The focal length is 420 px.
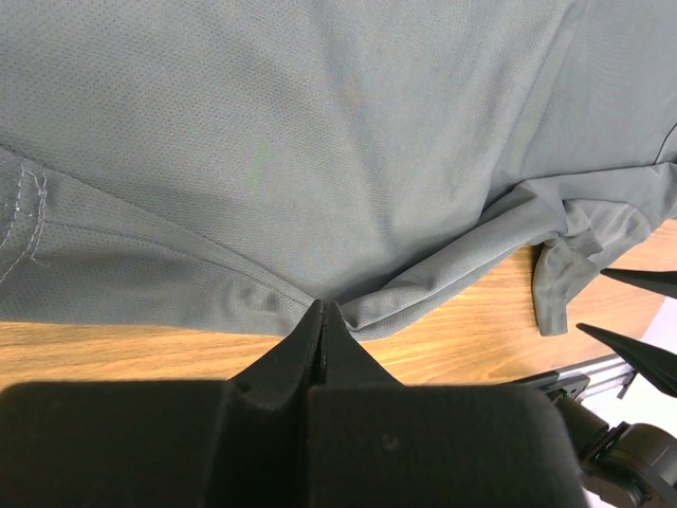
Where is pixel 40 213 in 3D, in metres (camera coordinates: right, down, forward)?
(-0.093, -0.014, 0.127)

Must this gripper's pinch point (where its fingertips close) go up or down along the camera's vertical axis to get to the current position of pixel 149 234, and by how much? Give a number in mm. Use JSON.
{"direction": "up", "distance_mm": 28}

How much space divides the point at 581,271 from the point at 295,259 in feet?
0.89

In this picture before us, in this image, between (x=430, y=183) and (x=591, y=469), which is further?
(x=591, y=469)

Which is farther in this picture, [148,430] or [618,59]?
[618,59]

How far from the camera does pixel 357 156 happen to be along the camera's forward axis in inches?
7.44

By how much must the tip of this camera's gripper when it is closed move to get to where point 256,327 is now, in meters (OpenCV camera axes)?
(-0.032, 0.013, 0.041)

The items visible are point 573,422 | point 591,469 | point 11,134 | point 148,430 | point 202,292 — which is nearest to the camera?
point 148,430

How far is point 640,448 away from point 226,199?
0.47 m

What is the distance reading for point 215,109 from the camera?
0.15 meters

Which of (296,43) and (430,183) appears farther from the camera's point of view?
(430,183)

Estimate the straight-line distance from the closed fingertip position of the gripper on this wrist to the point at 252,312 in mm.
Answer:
50

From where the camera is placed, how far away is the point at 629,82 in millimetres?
296

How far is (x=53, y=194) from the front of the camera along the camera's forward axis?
0.13 m

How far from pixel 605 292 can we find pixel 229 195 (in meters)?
0.46

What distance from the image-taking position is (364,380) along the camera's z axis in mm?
79

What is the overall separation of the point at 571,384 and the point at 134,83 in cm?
57.0

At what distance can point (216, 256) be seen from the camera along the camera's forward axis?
0.17 m

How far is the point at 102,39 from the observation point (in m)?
0.12

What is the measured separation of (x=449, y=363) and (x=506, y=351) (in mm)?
85

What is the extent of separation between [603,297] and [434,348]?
0.28 m

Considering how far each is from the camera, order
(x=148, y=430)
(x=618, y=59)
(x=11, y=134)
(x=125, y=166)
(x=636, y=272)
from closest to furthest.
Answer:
(x=148, y=430)
(x=11, y=134)
(x=125, y=166)
(x=618, y=59)
(x=636, y=272)

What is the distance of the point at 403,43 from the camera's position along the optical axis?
17.7cm

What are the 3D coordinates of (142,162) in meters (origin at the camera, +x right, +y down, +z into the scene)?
(-0.068, -0.033, 0.141)

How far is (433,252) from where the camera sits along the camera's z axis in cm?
24.1

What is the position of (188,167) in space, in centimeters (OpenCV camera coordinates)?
(-5.6, -3.3, 15.1)

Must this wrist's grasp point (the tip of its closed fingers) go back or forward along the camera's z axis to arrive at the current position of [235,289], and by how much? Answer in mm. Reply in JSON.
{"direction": "forward", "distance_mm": 31}
